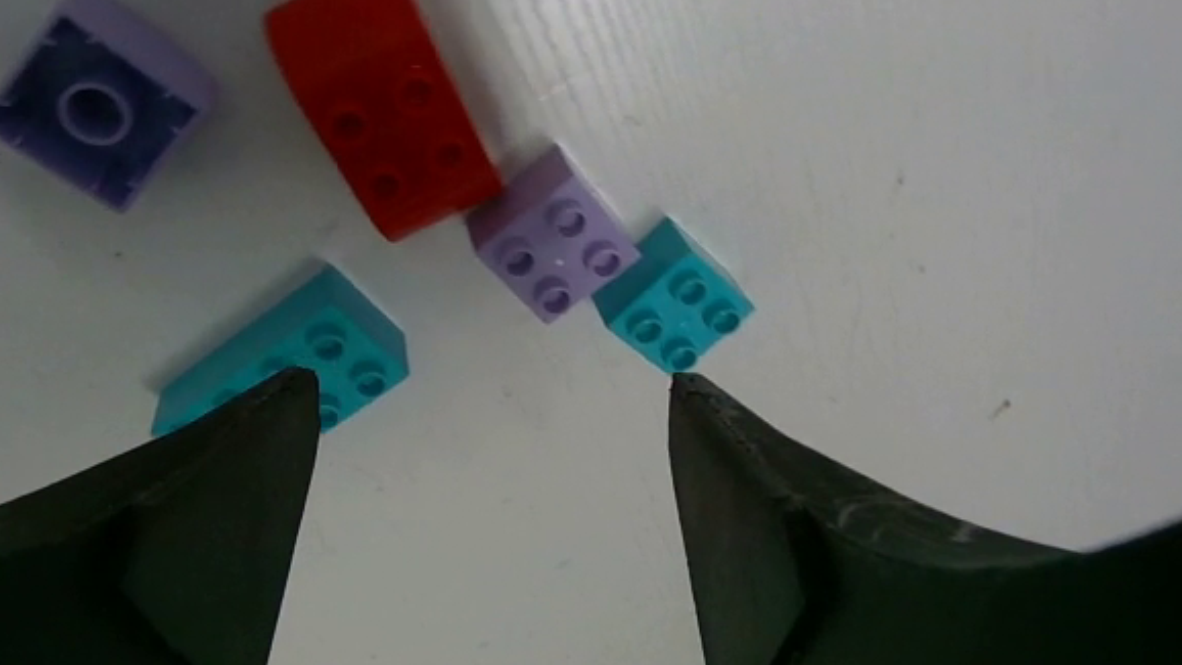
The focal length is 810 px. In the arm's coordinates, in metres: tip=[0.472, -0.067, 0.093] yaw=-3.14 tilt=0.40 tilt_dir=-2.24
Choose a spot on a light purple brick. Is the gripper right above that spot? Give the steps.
Light purple brick: at (555, 234)
Where the gripper would land: (434, 232)
Gap right in the picture ~ 0.028 m
Gap up in the picture ~ 0.001 m
Picture right, in the arm's axes = (cos(yaw), sin(yaw)) = (cos(-3.14), sin(-3.14)) = (-1.000, -0.002)
Picture up, in the arm's axes = (-sin(yaw), cos(yaw)) = (0.002, -1.000)
Move = gap right * picture right + gap up * picture up = 0.028 * (-1.000, -0.002) + 0.001 * (0.002, -1.000) = (-0.028, -0.001) m
New position = tip + move = (0.472, -0.067) + (-0.028, -0.001) = (0.444, -0.068) m
Length of the move = sqrt((-0.028)**2 + (-0.001)**2) = 0.028 m
Lined up (within 0.02 m)? 0.028 >= 0.02, so no
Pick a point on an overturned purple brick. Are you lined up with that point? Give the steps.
Overturned purple brick: at (95, 97)
Where the gripper would land: (434, 232)
Gap right in the picture ~ -0.068 m
Gap up in the picture ~ 0.042 m
Picture right, in the arm's axes = (cos(yaw), sin(yaw)) = (cos(-3.14), sin(-3.14)) = (-1.000, -0.002)
Picture up, in the arm's axes = (-sin(yaw), cos(yaw)) = (0.002, -1.000)
Move = gap right * picture right + gap up * picture up = -0.068 * (-1.000, -0.002) + 0.042 * (0.002, -1.000) = (0.068, -0.042) m
New position = tip + move = (0.472, -0.067) + (0.068, -0.042) = (0.540, -0.109) m
Length of the move = sqrt(0.068**2 + (-0.042)**2) = 0.080 m
Lined up (within 0.02 m)? 0.080 >= 0.02, so no
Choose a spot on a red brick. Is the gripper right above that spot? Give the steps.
Red brick: at (381, 97)
Where the gripper would land: (434, 232)
Gap right in the picture ~ -0.011 m
Gap up in the picture ~ 0.038 m
Picture right, in the arm's axes = (cos(yaw), sin(yaw)) = (cos(-3.14), sin(-3.14)) = (-1.000, -0.002)
Picture up, in the arm's axes = (-sin(yaw), cos(yaw)) = (0.002, -1.000)
Move = gap right * picture right + gap up * picture up = -0.011 * (-1.000, -0.002) + 0.038 * (0.002, -1.000) = (0.011, -0.038) m
New position = tip + move = (0.472, -0.067) + (0.011, -0.038) = (0.483, -0.105) m
Length of the move = sqrt(0.011**2 + (-0.038)**2) = 0.040 m
Lined up (within 0.02 m)? 0.040 >= 0.02, so no
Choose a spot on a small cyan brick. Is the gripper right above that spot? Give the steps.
Small cyan brick: at (673, 293)
Where the gripper would land: (434, 232)
Gap right in the picture ~ 0.061 m
Gap up in the picture ~ -0.021 m
Picture right, in the arm's axes = (cos(yaw), sin(yaw)) = (cos(-3.14), sin(-3.14)) = (-1.000, -0.002)
Picture up, in the arm's axes = (-sin(yaw), cos(yaw)) = (0.002, -1.000)
Move = gap right * picture right + gap up * picture up = 0.061 * (-1.000, -0.002) + (-0.021) * (0.002, -1.000) = (-0.061, 0.021) m
New position = tip + move = (0.472, -0.067) + (-0.061, 0.021) = (0.411, -0.046) m
Length of the move = sqrt((-0.061)**2 + 0.021**2) = 0.065 m
Lined up (within 0.02 m)? 0.065 >= 0.02, so no
